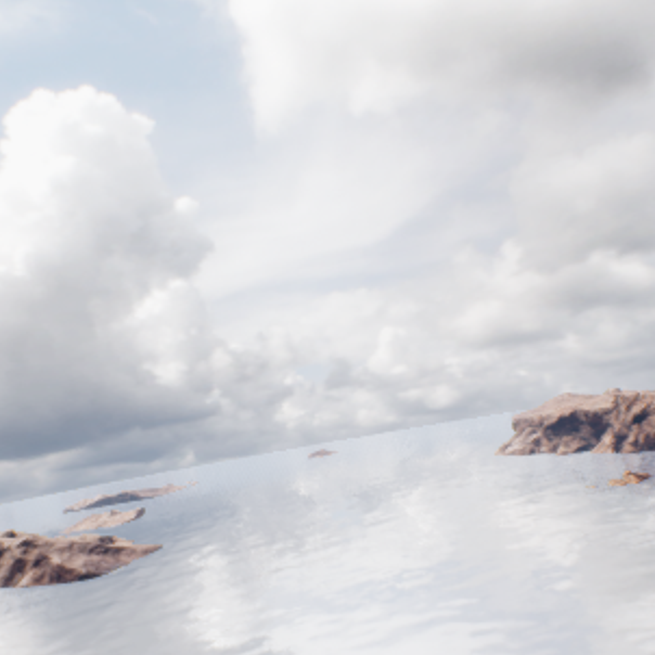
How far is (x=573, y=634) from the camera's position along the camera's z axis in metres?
62.3

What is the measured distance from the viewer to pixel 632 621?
63114 millimetres

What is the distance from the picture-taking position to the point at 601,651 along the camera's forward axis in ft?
188

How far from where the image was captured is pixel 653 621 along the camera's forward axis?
204ft
